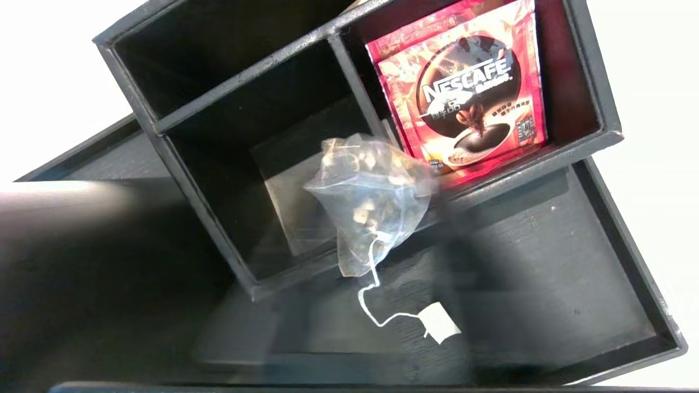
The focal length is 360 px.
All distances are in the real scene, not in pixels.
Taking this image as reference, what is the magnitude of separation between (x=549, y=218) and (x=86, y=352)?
21.2cm

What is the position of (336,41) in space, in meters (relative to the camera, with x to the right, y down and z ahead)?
(-0.006, -0.059, 0.131)

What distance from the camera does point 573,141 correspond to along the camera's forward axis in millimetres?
137

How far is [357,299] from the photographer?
21.5 centimetres

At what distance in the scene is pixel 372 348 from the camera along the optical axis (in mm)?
216

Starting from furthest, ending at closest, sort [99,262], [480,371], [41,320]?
[480,371], [99,262], [41,320]

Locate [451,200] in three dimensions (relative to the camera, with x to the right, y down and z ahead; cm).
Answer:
(3.9, 0.0, 14.3)

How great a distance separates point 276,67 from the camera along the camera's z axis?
0.446 ft

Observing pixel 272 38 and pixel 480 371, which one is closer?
pixel 272 38

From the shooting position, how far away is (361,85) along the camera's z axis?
0.135 m

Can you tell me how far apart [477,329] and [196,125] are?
0.183 meters

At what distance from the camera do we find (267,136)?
20.4cm

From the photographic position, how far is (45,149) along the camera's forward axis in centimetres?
24.1

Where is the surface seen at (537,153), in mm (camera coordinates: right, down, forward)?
(77, -20, 149)

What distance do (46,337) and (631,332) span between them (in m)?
0.255

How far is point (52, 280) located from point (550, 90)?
0.196 meters

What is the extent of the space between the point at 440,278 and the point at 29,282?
0.589ft

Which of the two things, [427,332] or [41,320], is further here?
[427,332]

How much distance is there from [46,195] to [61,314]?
0.148 ft

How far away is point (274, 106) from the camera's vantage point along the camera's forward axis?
0.169m

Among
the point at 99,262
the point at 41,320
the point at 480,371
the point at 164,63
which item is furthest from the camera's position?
the point at 480,371

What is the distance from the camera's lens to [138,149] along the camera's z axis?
22.7 cm

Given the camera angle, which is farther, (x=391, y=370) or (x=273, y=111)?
(x=391, y=370)
